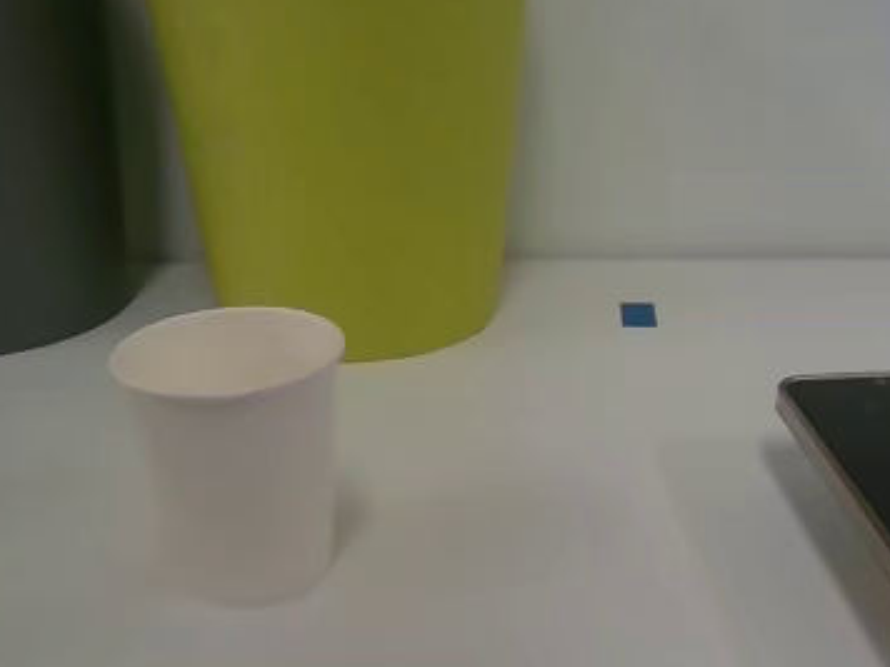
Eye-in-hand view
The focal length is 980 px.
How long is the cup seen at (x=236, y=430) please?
about 0.099 meters
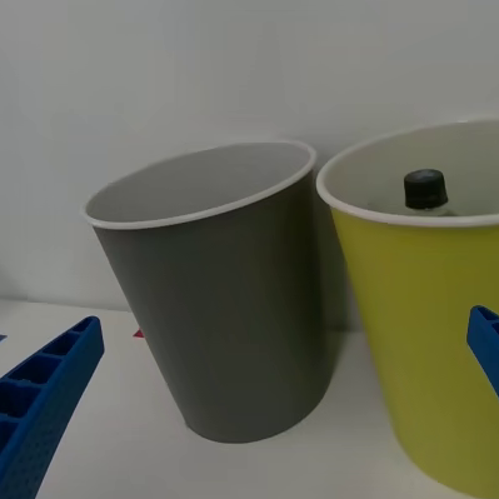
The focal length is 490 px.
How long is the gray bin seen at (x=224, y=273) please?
about 0.276 meters
